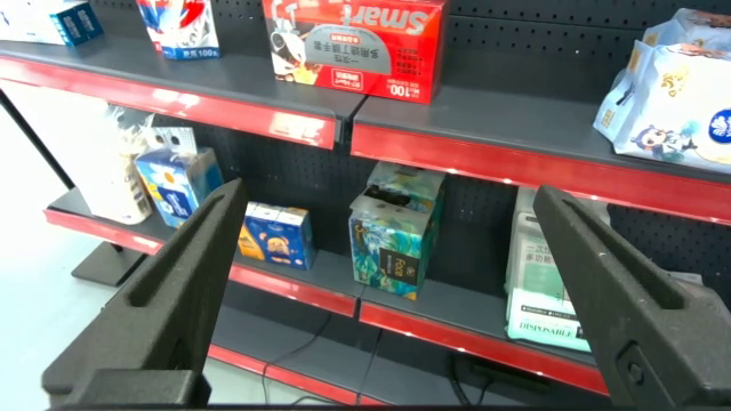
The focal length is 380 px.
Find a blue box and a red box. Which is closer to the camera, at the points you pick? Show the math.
Blue box: pixel (181, 175), depth ~ 71.1 cm
Red box: pixel (359, 46), depth ~ 47.5 cm
Depths: 47.5 < 71.1
Closer: red box
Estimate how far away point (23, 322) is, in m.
1.14
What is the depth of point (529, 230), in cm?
69.0
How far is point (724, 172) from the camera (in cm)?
37.3
